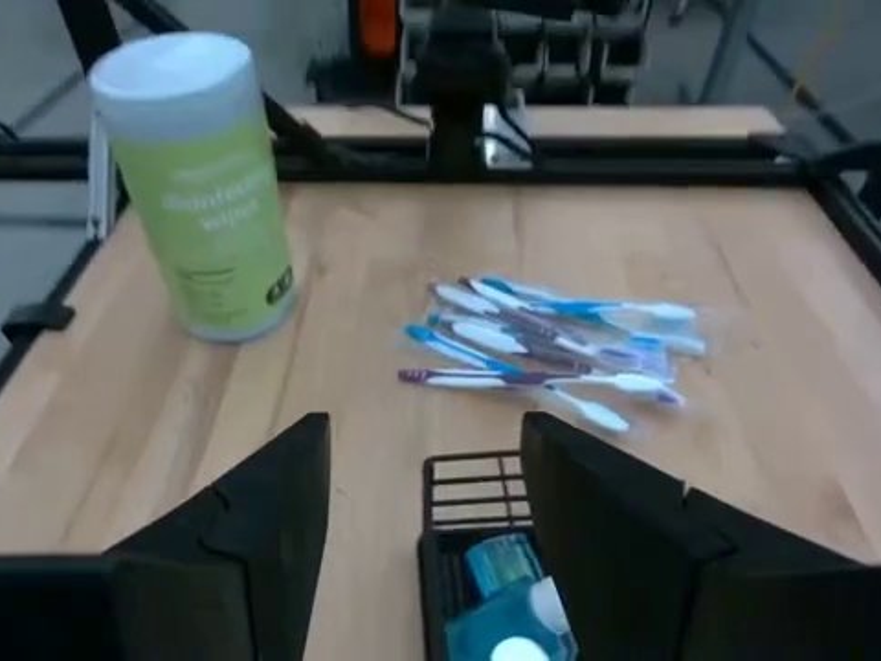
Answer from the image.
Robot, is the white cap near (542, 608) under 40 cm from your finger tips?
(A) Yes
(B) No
A
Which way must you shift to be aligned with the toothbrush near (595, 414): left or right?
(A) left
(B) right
B
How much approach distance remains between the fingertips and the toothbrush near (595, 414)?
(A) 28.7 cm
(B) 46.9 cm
A
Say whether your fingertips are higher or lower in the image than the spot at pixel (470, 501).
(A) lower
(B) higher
B
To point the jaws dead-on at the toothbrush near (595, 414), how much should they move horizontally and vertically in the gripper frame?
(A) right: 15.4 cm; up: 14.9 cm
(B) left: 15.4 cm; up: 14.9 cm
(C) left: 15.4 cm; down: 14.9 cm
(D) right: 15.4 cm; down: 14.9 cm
D
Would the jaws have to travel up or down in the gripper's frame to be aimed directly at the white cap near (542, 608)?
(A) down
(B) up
A
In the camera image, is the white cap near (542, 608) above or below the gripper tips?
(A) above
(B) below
B
